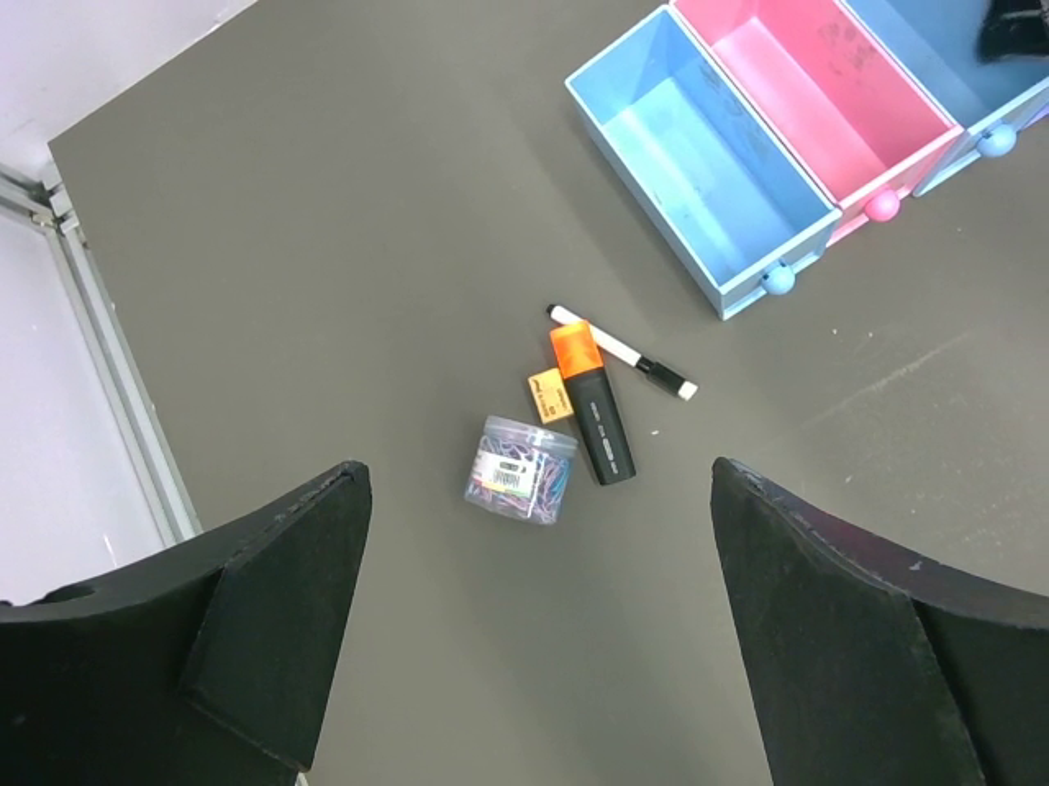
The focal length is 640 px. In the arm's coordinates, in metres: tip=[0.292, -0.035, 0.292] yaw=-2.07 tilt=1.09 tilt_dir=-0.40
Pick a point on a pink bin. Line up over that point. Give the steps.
Pink bin: at (861, 126)
Where the gripper would land: (627, 510)
Offset right in the image ≈ 0.159 m
Offset up in the image ≈ 0.241 m
Image right, in the arm's axes = (cos(yaw), sin(yaw)) = (cos(-2.07), sin(-2.07)) = (-0.479, -0.878)
Image up, in the arm's axes = (-sin(yaw), cos(yaw)) = (0.878, -0.479)
Move = offset right × image right + offset up × image up = 0.159 × (-0.479, -0.878) + 0.241 × (0.878, -0.479) = (0.135, -0.255) m
New position = tip + move = (0.292, -0.035) + (0.135, -0.255) = (0.427, -0.290) m
Distance to move = √(0.135² + (-0.255)²) = 0.289 m
Lined up before the move (within 0.02 m)? 0.289 ≥ 0.02, so no
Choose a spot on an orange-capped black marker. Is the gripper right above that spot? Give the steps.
Orange-capped black marker: at (581, 364)
Where the gripper would land: (627, 510)
Offset right in the image ≈ -0.024 m
Offset up in the image ≈ 0.092 m
Image right, in the arm's axes = (cos(yaw), sin(yaw)) = (cos(-2.07), sin(-2.07)) = (-0.479, -0.878)
Image up, in the arm's axes = (-sin(yaw), cos(yaw)) = (0.878, -0.479)
Move = offset right × image right + offset up × image up = -0.024 × (-0.479, -0.878) + 0.092 × (0.878, -0.479) = (0.092, -0.023) m
New position = tip + move = (0.292, -0.035) + (0.092, -0.023) = (0.384, -0.058) m
Distance to move = √(0.092² + (-0.023)²) = 0.095 m
Lined up (within 0.02 m)? 0.095 ≥ 0.02, so no
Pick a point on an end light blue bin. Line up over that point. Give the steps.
End light blue bin: at (726, 195)
Where the gripper would land: (627, 510)
Offset right in the image ≈ 0.074 m
Offset up in the image ≈ 0.205 m
Image right, in the arm's axes = (cos(yaw), sin(yaw)) = (cos(-2.07), sin(-2.07)) = (-0.479, -0.878)
Image up, in the arm's axes = (-sin(yaw), cos(yaw)) = (0.878, -0.479)
Move = offset right × image right + offset up × image up = 0.074 × (-0.479, -0.878) + 0.205 × (0.878, -0.479) = (0.145, -0.163) m
New position = tip + move = (0.292, -0.035) + (0.145, -0.163) = (0.437, -0.198) m
Distance to move = √(0.145² + (-0.163)²) = 0.218 m
Lined up before the move (within 0.02 m)? 0.218 ≥ 0.02, so no
